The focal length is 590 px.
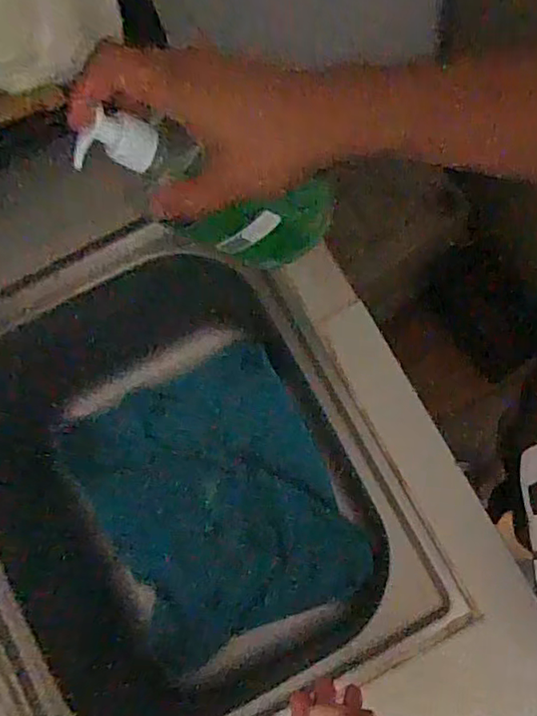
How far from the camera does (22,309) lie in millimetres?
672

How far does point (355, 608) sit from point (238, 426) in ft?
0.897

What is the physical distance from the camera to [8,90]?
0.577 metres

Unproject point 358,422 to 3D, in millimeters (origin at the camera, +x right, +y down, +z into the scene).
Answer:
(89, 67, 559)

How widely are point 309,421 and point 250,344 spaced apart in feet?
0.403

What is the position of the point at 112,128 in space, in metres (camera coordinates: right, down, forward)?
(-0.087, -0.131, 0.415)

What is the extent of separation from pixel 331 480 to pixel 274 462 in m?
0.079

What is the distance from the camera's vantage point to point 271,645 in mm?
652

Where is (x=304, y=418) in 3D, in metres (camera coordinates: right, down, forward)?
(0.051, 0.085, 0.760)

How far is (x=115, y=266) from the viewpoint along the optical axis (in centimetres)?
65.5

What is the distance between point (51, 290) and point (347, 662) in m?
0.463

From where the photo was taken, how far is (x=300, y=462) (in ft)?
2.455

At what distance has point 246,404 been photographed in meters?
0.778

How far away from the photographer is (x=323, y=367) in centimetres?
57.3

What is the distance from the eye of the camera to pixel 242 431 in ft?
2.541

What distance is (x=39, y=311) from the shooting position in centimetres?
67.3
